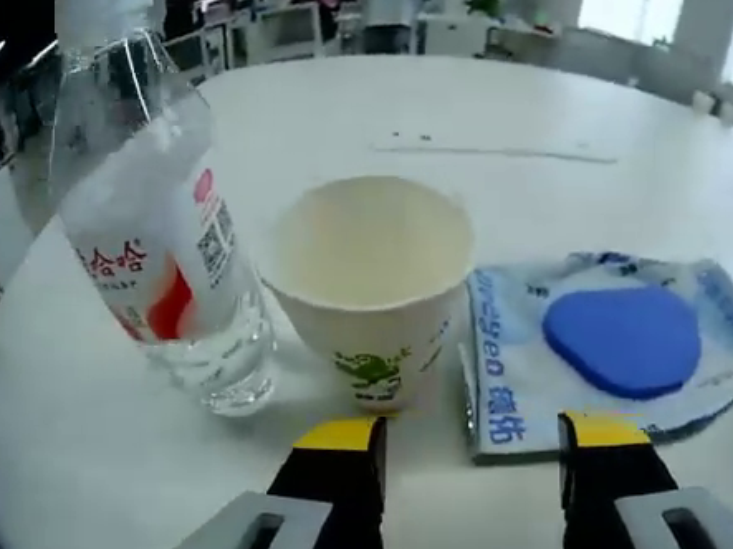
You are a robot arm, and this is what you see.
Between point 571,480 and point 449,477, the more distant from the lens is point 449,477.
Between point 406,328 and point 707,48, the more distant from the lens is point 707,48.
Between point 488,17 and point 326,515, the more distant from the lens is point 488,17.
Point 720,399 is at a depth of 10.5 cm.
